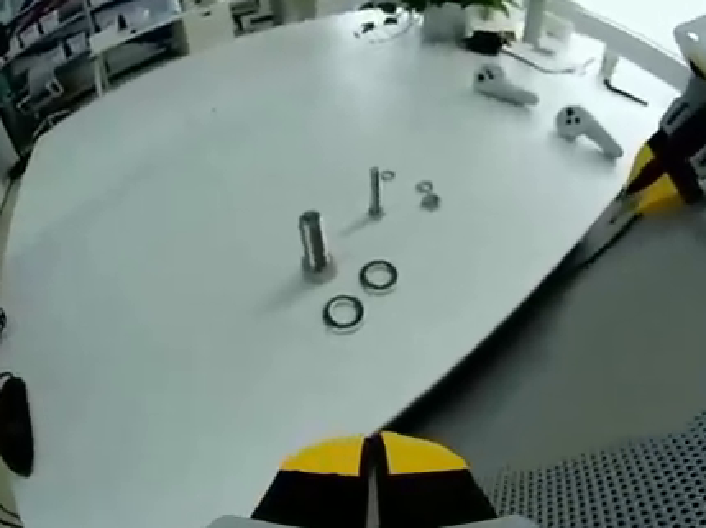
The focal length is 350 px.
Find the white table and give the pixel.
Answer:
(181, 374)

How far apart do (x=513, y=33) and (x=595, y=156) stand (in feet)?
2.341

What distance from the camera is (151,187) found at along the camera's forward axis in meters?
0.435

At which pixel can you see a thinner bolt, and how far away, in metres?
[376, 192], 0.342 metres

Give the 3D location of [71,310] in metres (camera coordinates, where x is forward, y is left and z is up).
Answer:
(0.309, 0.337, -0.051)

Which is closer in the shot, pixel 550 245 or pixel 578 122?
pixel 550 245

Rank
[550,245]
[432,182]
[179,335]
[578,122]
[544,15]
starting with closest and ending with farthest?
[179,335]
[550,245]
[432,182]
[578,122]
[544,15]

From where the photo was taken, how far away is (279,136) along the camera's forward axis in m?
0.485

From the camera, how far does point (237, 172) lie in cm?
43.5

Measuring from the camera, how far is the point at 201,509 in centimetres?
19.6

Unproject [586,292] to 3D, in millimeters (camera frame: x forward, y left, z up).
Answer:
(293, -236, -27)

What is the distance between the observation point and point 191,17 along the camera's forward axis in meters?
2.162

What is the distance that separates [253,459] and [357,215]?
26.0 cm

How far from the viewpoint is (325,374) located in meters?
0.264

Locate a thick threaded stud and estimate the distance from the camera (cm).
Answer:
(314, 243), 28.8 cm

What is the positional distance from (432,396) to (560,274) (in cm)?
19.0

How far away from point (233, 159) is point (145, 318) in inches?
10.16

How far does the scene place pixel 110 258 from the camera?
35.5 cm

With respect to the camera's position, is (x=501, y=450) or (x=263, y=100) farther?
(x=263, y=100)

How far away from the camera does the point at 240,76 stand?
68.9 cm
